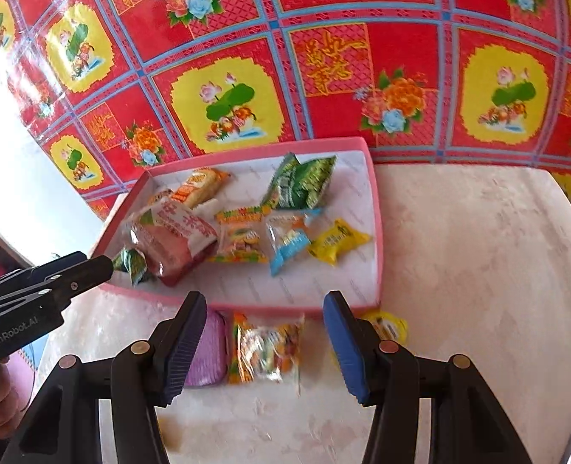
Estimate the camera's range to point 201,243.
Approximately 20.4 centimeters
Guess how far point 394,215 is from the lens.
Approximately 21.6 centimeters
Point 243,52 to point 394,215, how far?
Approximately 19.8 centimeters
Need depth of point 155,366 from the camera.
Approximately 6.6 centimeters
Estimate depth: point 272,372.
Approximately 14.2 centimeters
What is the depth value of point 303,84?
Approximately 21.1 centimeters
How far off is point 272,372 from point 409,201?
Approximately 18.5 centimeters
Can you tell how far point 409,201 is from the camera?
Approximately 22.2 centimeters
